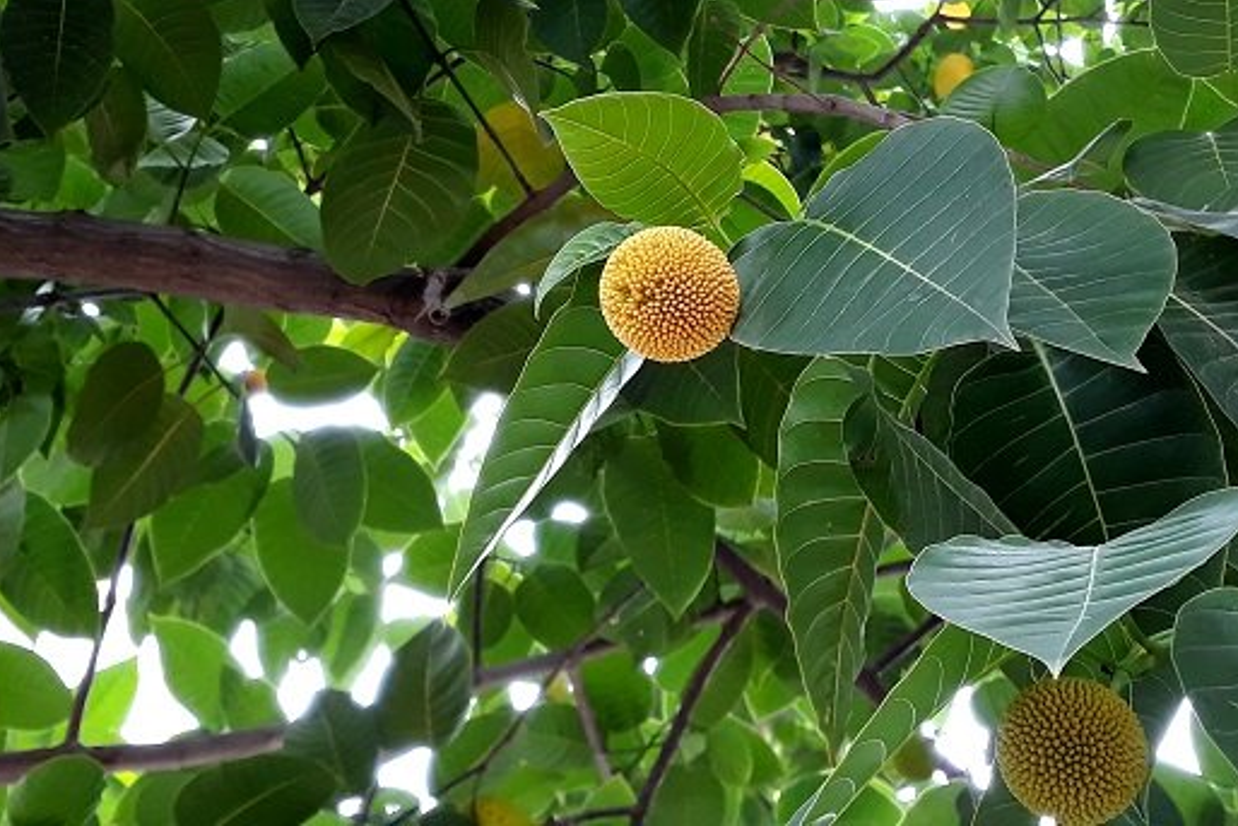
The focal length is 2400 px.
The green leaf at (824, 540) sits 926 millimeters from the camera.
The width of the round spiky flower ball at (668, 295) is 49 millimeters.
